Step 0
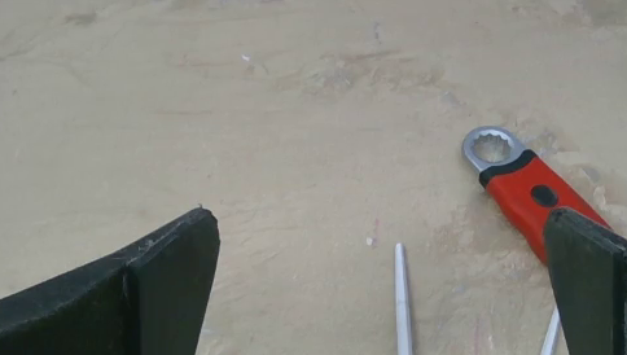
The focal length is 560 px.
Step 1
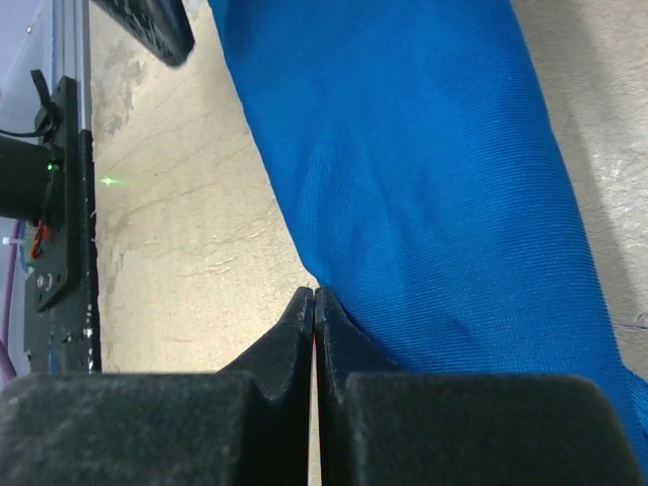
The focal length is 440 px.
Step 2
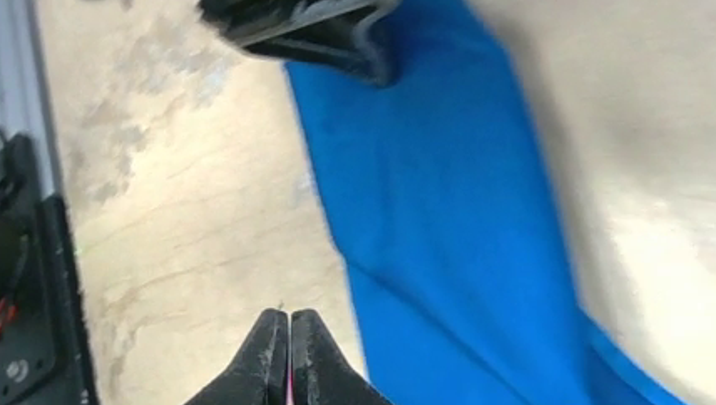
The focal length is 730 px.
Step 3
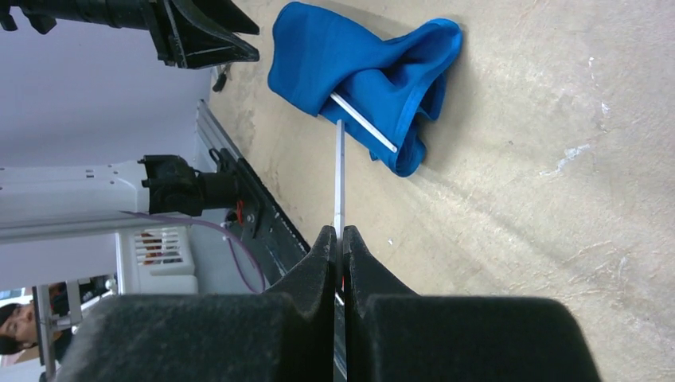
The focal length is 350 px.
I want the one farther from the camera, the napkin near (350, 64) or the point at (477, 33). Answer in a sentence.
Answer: From the camera's viewpoint, the farther of the napkin near (350, 64) and the point at (477, 33) is the napkin near (350, 64).
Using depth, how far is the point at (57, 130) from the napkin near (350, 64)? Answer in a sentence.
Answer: The point at (57, 130) and the napkin near (350, 64) sit about 680 mm from each other.
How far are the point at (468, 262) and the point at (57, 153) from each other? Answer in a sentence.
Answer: A string stretched from the point at (468, 262) to the point at (57, 153) would measure 802 mm.
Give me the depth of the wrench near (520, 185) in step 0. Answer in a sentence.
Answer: The image puts the wrench near (520, 185) in step 0 at a depth of 265 mm.
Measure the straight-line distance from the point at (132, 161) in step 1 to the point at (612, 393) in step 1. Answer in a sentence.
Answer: The point at (612, 393) in step 1 lies at a distance from the point at (132, 161) in step 1 of about 283 mm.
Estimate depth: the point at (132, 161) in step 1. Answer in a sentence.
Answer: Seen from the camera, the point at (132, 161) in step 1 lies at a depth of 286 mm.
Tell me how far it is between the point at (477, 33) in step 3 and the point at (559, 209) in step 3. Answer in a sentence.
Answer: Taking depth into account, the point at (477, 33) in step 3 and the point at (559, 209) in step 3 are 130 mm apart.
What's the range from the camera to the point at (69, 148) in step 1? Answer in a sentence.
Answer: The distance between the lens and the point at (69, 148) in step 1 is 349 mm.
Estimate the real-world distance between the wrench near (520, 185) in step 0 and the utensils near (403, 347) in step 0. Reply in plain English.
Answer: Straight-line distance, the wrench near (520, 185) in step 0 to the utensils near (403, 347) in step 0: 96 mm.
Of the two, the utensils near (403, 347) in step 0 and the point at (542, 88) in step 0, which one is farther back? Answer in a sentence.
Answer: For the utensils near (403, 347) in step 0 versus the point at (542, 88) in step 0, the deeper object is the point at (542, 88) in step 0.
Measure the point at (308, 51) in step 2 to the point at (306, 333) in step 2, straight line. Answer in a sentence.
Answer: The actual distance between the point at (308, 51) in step 2 and the point at (306, 333) in step 2 is close to 205 mm.
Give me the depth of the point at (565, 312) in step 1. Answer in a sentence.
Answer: Looking through the camera, the point at (565, 312) in step 1 is about 92 mm away.
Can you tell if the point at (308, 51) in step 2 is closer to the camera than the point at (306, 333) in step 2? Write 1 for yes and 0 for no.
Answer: 0
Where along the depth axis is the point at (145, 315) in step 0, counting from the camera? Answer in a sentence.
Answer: From where the picture was taken, the point at (145, 315) in step 0 is about 111 mm away.
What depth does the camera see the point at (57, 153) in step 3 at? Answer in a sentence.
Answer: The camera is separated from the point at (57, 153) in step 3 by 683 mm.
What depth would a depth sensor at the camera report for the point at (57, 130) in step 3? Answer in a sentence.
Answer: The point at (57, 130) in step 3 lies at roughly 663 mm from the camera.
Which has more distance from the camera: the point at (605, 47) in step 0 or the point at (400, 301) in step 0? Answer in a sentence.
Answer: From the camera's viewpoint, the farther of the point at (400, 301) in step 0 and the point at (605, 47) in step 0 is the point at (605, 47) in step 0.
